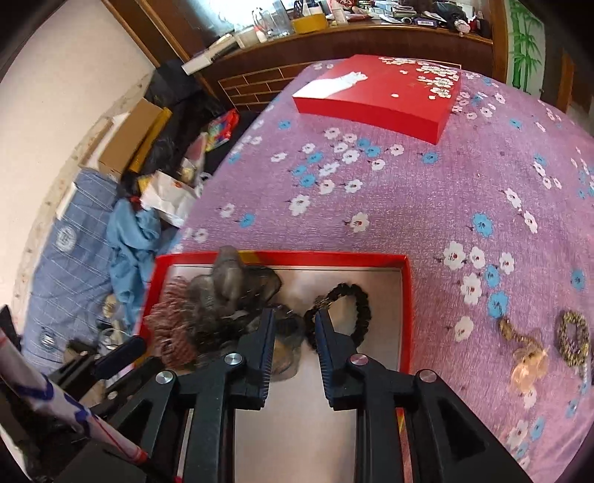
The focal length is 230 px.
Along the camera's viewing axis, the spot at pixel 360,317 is 16 centimeters out.
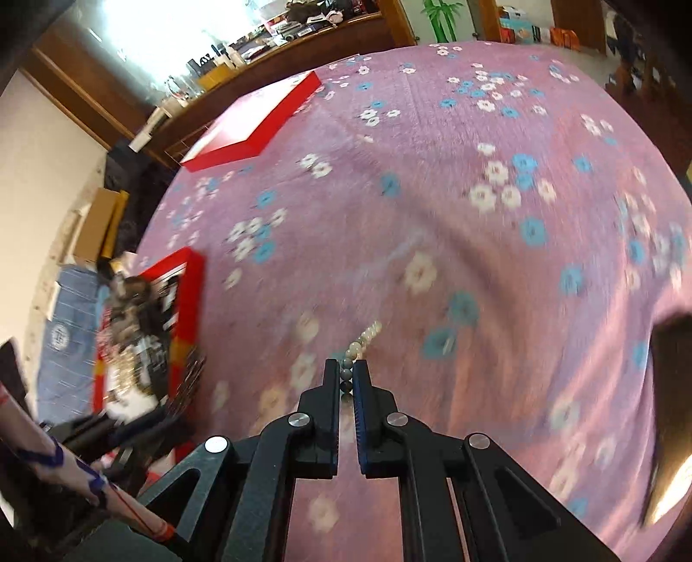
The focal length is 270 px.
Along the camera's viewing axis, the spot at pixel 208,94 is 59 centimeters out.
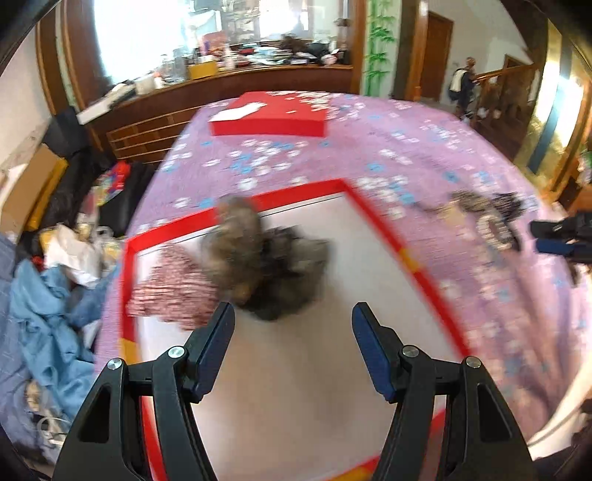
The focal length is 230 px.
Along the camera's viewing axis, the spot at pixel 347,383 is 15 centimeters out.
